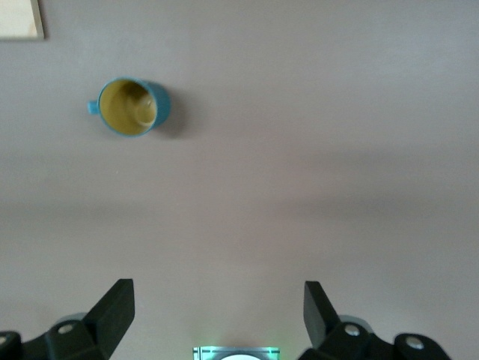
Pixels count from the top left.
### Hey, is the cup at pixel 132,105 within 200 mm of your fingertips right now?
No

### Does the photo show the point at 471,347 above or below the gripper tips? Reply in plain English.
The point at 471,347 appears below the gripper tips in the photo.

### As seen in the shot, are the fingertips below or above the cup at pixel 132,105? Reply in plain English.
In the shot, the fingertips are below the cup at pixel 132,105.

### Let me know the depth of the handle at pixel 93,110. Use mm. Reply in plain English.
The camera sees the handle at pixel 93,110 at a depth of 417 mm.

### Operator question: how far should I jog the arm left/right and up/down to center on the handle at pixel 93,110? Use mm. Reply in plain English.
Depth aside, aligning with the handle at pixel 93,110 needs a move of 200 mm left and 131 mm up.

